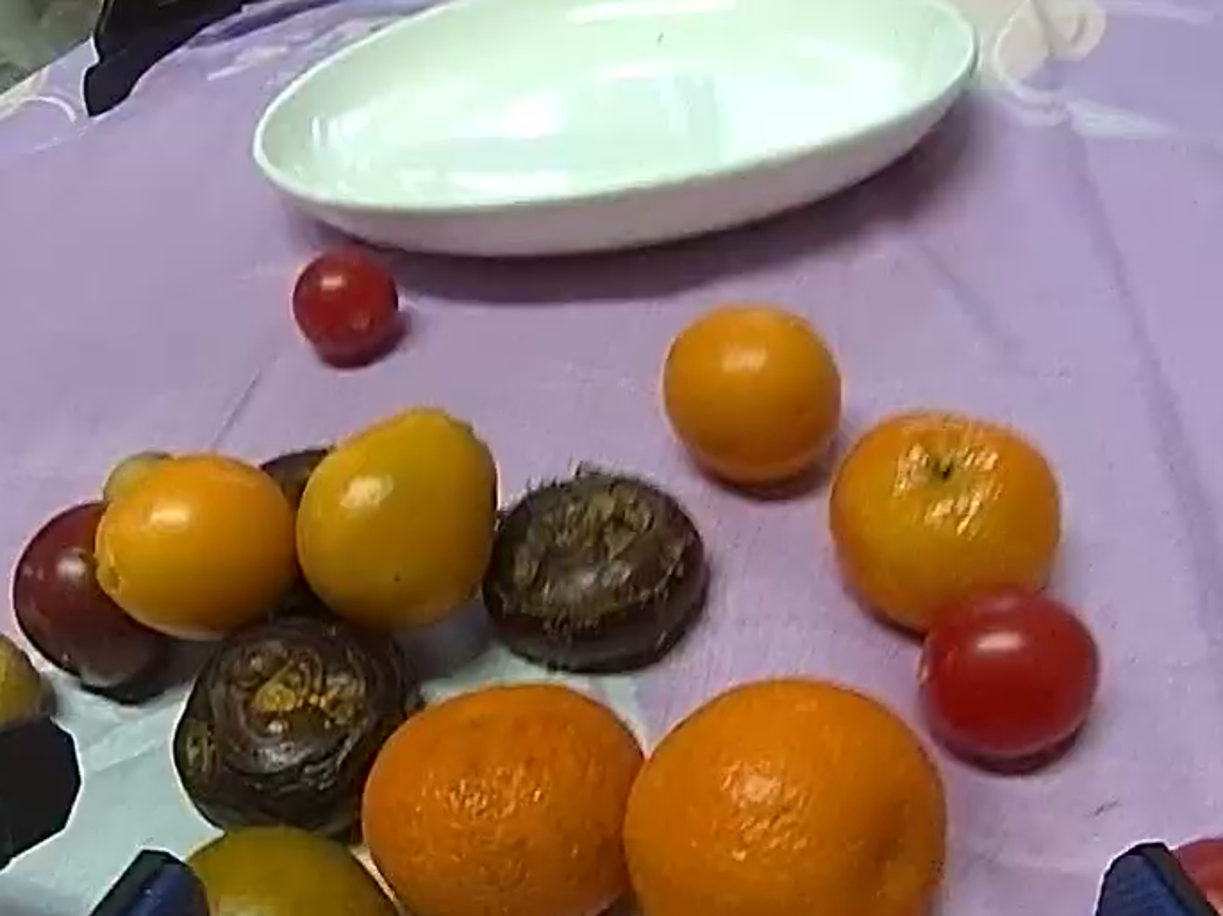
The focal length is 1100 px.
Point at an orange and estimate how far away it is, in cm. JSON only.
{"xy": [784, 832], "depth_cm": 13.4}
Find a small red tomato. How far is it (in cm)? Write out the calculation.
Position in the image: (1002, 665)
Endpoints: (1008, 590), (1008, 765)
Size in pixels = 765 - 590 = 175 px
Real size: about 2.8 cm
Distance from the camera = focal length * real size / size in pixels = 1100 * 2.8 / 175 = 17.6 cm
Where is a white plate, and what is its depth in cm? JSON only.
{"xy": [645, 100], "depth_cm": 39.7}
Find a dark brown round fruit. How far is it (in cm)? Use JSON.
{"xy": [595, 575], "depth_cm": 19.9}
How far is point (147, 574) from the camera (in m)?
0.18
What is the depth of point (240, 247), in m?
0.36
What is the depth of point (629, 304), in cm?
29.6
